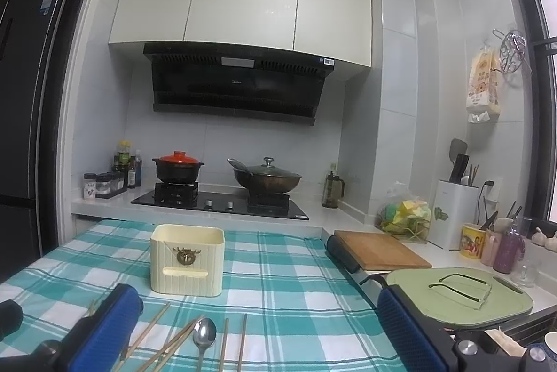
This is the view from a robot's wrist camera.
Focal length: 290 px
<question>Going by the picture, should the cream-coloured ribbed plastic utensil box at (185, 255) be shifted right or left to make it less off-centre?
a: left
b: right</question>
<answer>b</answer>
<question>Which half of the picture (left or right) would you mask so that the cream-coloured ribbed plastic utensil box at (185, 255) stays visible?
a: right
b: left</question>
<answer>a</answer>
